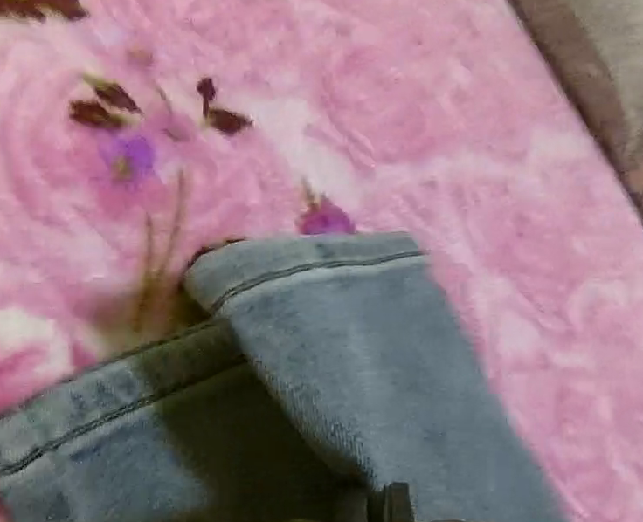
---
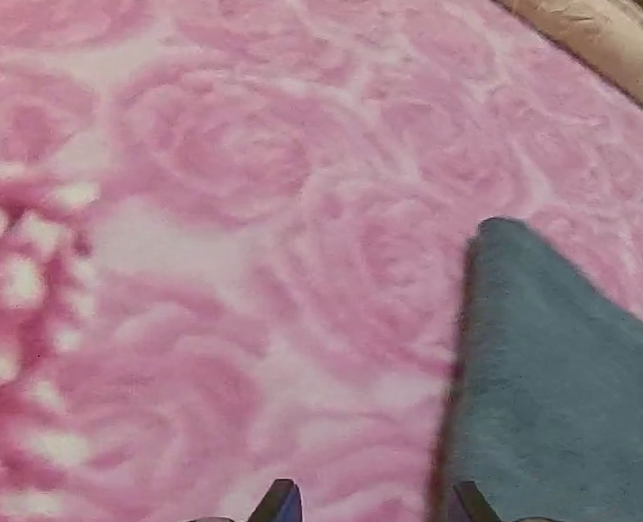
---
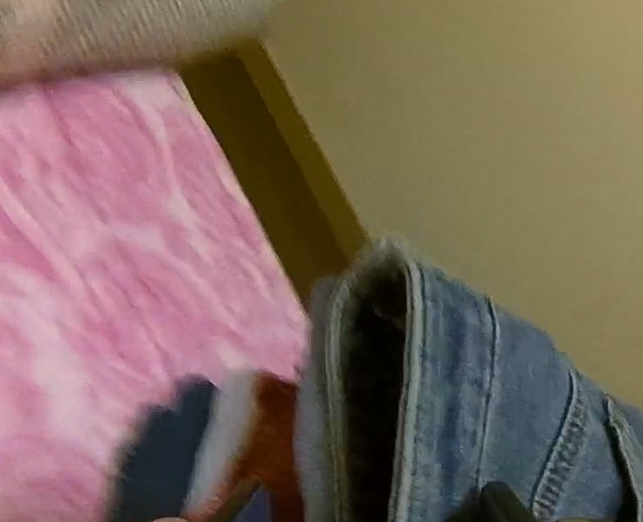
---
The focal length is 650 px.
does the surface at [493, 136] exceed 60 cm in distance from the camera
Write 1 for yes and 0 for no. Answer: 1
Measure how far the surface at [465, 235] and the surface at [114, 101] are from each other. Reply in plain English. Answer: The distance from the surface at [465, 235] to the surface at [114, 101] is 93.0 cm.
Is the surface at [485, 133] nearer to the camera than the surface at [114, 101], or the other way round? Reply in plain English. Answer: In the depth comparison of the surface at [114, 101] and the surface at [485, 133], the closer one is the surface at [114, 101].
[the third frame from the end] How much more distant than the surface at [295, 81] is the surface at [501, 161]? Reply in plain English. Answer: The surface at [501, 161] sits deeper in the scene than the surface at [295, 81], by 11.6 cm.
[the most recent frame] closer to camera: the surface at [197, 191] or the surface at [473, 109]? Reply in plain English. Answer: In the depth comparison of the surface at [197, 191] and the surface at [473, 109], the closer one is the surface at [197, 191].
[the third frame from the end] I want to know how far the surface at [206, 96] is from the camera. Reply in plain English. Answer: Relative to the camera, the surface at [206, 96] sits at a depth of 26.4 cm.
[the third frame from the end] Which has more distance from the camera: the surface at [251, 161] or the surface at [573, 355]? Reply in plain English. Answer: When the surface at [573, 355] and the surface at [251, 161] are compared by camera distance, the farther is the surface at [573, 355].
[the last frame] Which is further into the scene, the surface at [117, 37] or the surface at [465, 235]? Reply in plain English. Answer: Of the surface at [117, 37] and the surface at [465, 235], the more remote from the camera is the surface at [465, 235].
